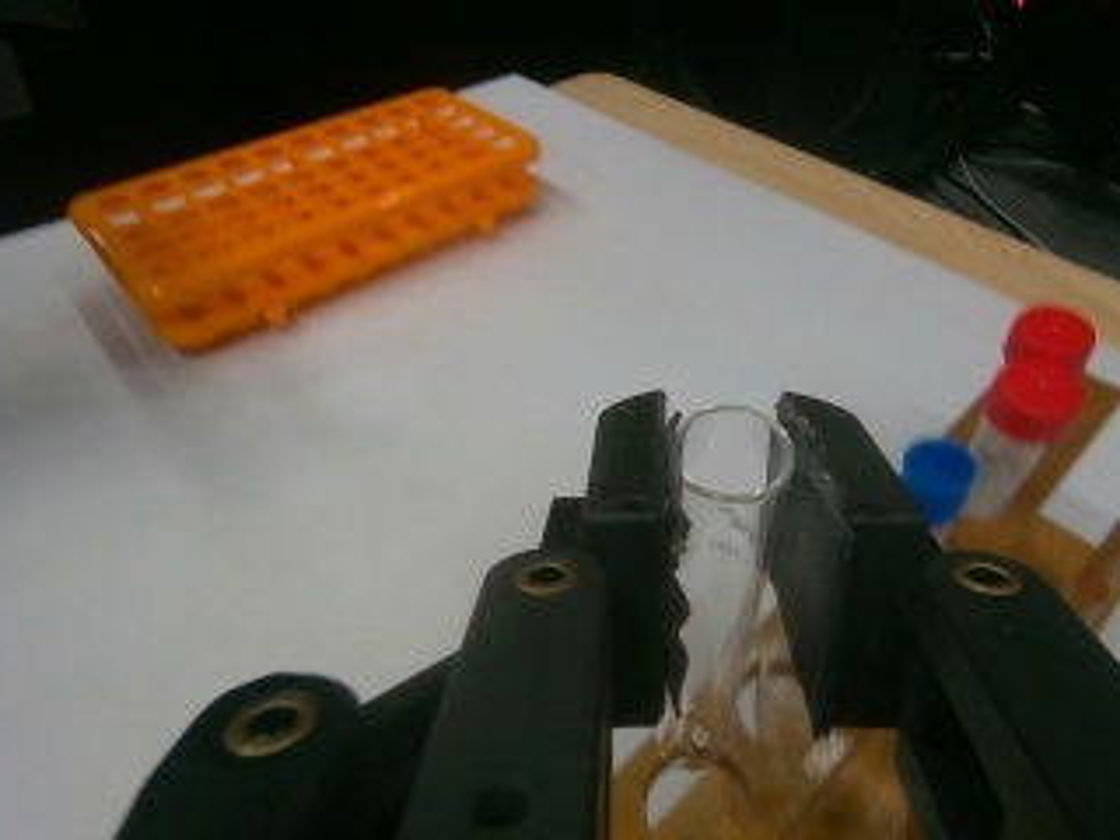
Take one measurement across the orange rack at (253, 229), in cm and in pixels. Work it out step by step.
True size ~ 23.4 cm
Opposite edges: (119, 278), (537, 149)
Size in the image = sqrt((537 - 119)**2 + (278 - 149)**2) = 437 px
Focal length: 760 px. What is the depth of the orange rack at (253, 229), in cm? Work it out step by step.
Depth = focal length * true size / size in the image = 760 * 23.4 / 437 = 40.7 cm
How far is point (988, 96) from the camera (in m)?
1.846
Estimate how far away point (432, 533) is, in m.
0.315
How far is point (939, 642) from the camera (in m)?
0.065
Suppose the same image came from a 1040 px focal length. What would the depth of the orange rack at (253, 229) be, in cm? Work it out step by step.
Depth = focal length * true size / size in the image = 1040 * 23.4 / 437 = 55.7 cm
